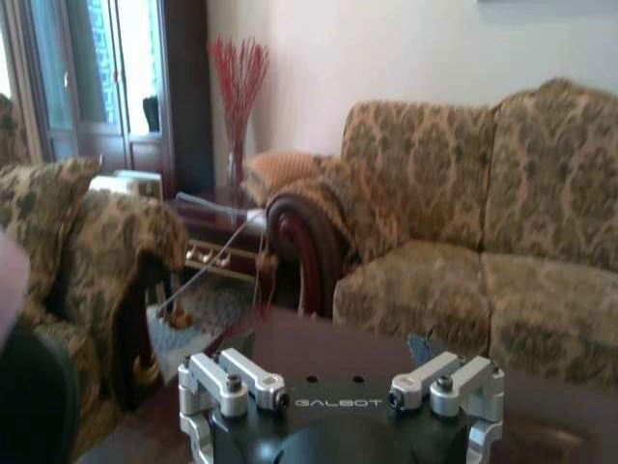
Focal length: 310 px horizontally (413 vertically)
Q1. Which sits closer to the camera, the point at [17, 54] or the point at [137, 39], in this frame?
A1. The point at [137, 39]

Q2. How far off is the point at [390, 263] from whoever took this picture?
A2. Approximately 1.24 m

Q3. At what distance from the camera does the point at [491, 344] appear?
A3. Approximately 0.97 m

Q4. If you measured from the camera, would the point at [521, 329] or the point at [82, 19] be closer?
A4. The point at [521, 329]

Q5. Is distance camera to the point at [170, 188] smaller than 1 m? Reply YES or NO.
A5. NO

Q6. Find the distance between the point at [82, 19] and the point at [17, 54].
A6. Approximately 0.72 m

